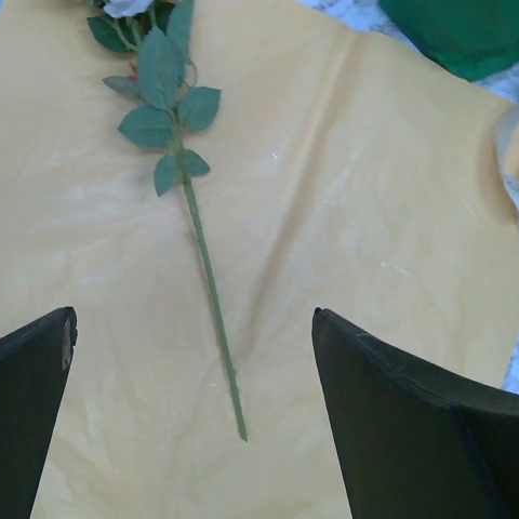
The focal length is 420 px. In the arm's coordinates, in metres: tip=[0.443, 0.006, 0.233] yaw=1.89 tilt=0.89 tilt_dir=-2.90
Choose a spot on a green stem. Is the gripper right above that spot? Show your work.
Green stem: pixel (189, 189)
Where the gripper would land: (178, 289)
Offset right in the image ≈ 0.008 m
Offset up in the image ≈ 0.083 m
Image right, in the arm's axes = (cos(yaw), sin(yaw)) = (cos(1.89), sin(1.89)) = (-0.314, 0.949)
Image up, in the arm's axes = (-sin(yaw), cos(yaw)) = (-0.949, -0.314)
Move = offset right × image right + offset up × image up = 0.008 × (-0.314, 0.949) + 0.083 × (-0.949, -0.314) = (-0.081, -0.018) m
Target = tip + move = (0.443, 0.006) + (-0.081, -0.018) = (0.362, -0.012) m
Length of the move = √((-0.081)² + (-0.018)²) = 0.083 m
Lined up (within 0.02 m)? 0.083 ≥ 0.02, so no
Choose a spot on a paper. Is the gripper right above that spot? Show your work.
Paper: pixel (353, 197)
Where the gripper would land: (178, 289)
Offset right in the image ≈ 0.153 m
Offset up in the image ≈ 0.079 m
Image right, in the arm's axes = (cos(yaw), sin(yaw)) = (cos(1.89), sin(1.89)) = (-0.314, 0.949)
Image up, in the arm's axes = (-sin(yaw), cos(yaw)) = (-0.949, -0.314)
Move = offset right × image right + offset up × image up = 0.153 × (-0.314, 0.949) + 0.079 × (-0.949, -0.314) = (-0.123, 0.120) m
Target = tip + move = (0.443, 0.006) + (-0.123, 0.120) = (0.320, 0.126) m
Length of the move = √((-0.123)² + 0.120²) = 0.172 m
Lined up (within 0.02 m)? 0.172 ≥ 0.02, so no
